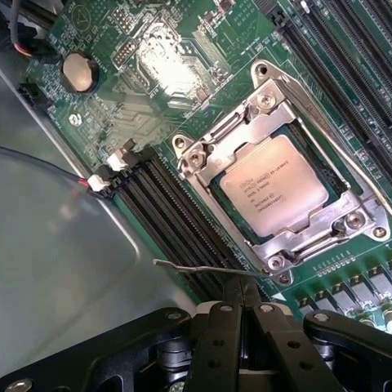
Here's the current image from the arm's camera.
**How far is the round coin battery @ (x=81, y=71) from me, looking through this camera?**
18.1 cm from the camera.

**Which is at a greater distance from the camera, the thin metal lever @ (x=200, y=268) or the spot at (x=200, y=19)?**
The thin metal lever @ (x=200, y=268) is further.

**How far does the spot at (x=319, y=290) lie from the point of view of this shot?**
Close to 17.2 cm.

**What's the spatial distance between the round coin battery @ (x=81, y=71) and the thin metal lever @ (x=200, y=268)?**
About 13.2 cm, straight-line.

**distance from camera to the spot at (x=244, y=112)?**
15.2 cm, roughly.

